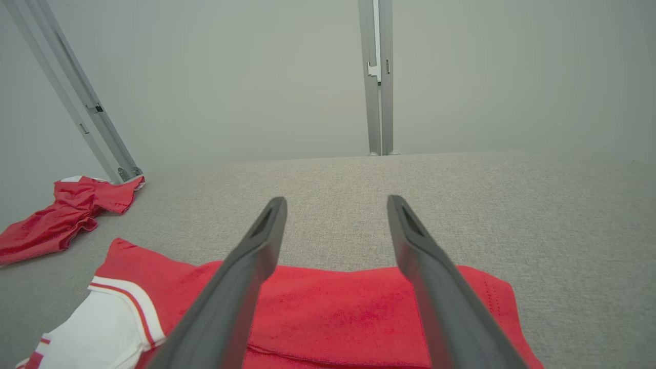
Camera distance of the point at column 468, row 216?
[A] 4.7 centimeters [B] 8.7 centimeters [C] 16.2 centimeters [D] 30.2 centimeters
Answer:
D
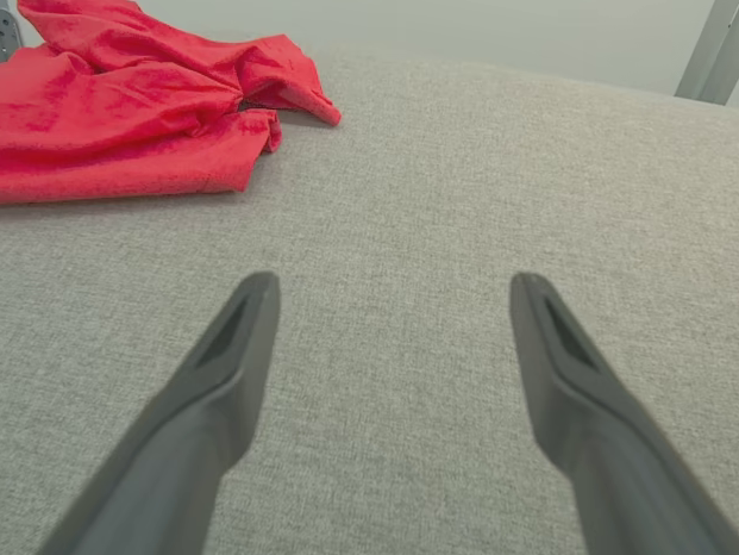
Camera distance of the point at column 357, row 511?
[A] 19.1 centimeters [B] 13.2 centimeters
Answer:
A
